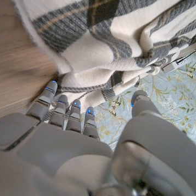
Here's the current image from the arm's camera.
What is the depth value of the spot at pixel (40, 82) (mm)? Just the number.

225

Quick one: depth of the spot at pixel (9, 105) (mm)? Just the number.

249

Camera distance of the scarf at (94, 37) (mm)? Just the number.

158

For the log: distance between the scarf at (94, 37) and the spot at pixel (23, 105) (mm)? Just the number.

242

